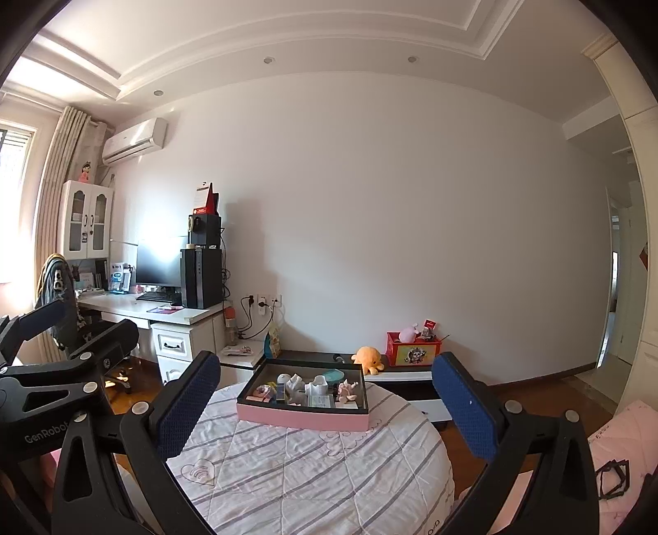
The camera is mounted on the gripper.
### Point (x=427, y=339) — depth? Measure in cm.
about 152.8 centimetres

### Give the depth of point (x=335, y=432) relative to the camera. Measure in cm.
about 46.3 centimetres

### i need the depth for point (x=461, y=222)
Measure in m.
about 1.603 metres

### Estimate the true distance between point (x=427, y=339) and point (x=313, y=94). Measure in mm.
about 2010 millimetres

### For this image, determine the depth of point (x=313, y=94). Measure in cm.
about 160.6 centimetres

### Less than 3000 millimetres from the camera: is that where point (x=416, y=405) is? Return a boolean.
true

